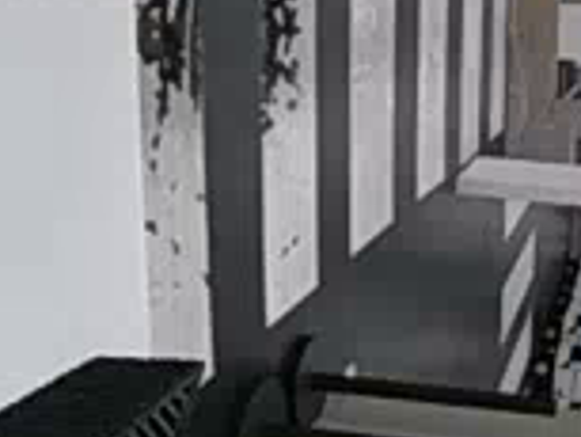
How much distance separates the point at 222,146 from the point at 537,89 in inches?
207.79

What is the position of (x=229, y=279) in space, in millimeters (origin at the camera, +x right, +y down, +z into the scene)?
(-152, 168, 2443)

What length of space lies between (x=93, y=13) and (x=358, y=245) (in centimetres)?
285.9

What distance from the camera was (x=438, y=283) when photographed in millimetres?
4683

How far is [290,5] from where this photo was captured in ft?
8.56

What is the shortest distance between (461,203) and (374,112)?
5.997 feet

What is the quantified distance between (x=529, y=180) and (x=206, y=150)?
318.7 cm

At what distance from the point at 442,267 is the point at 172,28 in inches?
120.61

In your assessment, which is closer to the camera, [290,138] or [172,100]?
[172,100]

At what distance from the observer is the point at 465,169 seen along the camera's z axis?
513.7 centimetres

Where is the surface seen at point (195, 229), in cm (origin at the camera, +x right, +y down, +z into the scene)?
(-22.5, 2.6, 224.6)

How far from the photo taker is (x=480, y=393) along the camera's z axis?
274.6cm

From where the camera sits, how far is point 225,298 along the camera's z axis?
8.008 ft

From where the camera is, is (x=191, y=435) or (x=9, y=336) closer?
(x=9, y=336)

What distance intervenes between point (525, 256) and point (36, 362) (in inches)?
304.48

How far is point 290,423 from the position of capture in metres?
2.90

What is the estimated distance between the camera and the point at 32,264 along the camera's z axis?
0.57 meters

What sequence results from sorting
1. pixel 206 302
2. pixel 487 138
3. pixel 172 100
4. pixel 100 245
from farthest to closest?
pixel 487 138 > pixel 206 302 > pixel 172 100 > pixel 100 245

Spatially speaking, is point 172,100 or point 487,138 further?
point 487,138

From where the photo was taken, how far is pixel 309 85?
2.81 metres

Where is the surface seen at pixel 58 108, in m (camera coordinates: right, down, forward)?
(-0.143, -0.072, 0.577)

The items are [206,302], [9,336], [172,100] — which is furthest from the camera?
[206,302]

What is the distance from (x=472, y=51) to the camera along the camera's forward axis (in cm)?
499.3
